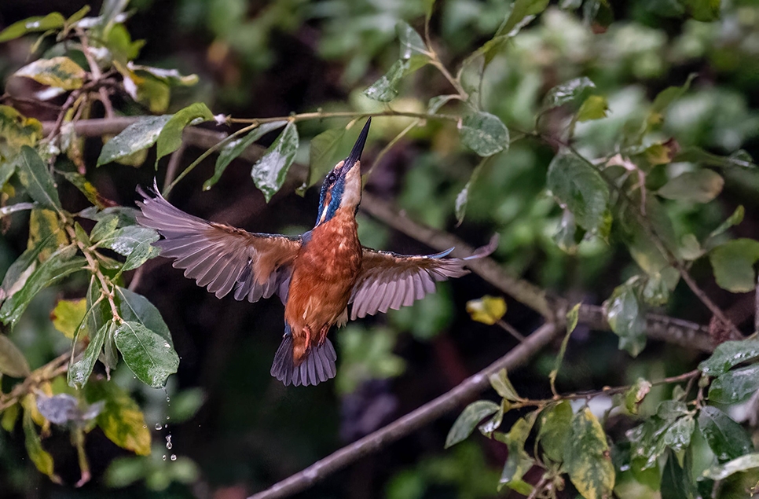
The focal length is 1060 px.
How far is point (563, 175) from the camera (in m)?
0.767
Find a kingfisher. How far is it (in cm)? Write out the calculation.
Pixel: (303, 269)
Edge pixels: (155, 243), (467, 272)
Size in the image = √((467 − 155)² + (272 − 243)²) = 313 px
Actual size ≈ 17.8 cm
Depth = focal length × actual size ÷ size in the image = 1060 × 17.8 ÷ 313 = 60.3 cm
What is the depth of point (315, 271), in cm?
59.5
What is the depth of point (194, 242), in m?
0.568
